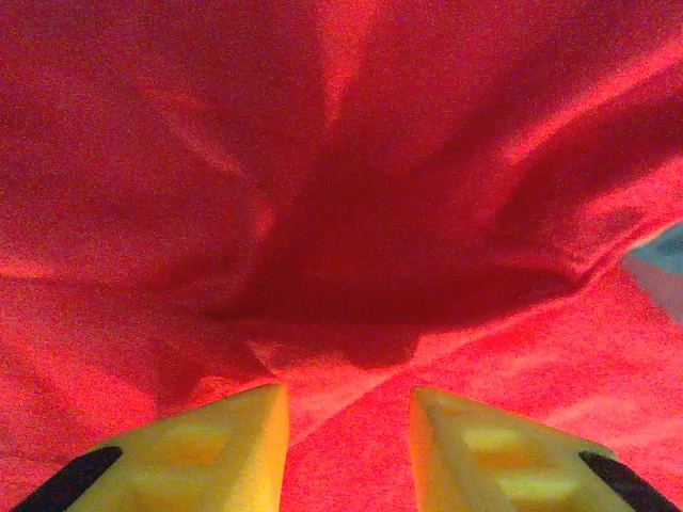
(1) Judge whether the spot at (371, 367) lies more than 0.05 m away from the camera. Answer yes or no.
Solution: Yes
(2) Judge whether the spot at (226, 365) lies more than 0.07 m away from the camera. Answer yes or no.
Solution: Yes
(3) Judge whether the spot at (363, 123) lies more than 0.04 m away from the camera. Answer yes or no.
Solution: Yes
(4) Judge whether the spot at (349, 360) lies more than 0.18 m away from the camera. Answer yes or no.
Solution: No
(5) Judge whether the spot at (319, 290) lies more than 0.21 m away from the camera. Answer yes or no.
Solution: No
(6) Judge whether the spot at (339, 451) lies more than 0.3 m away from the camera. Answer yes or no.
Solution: No
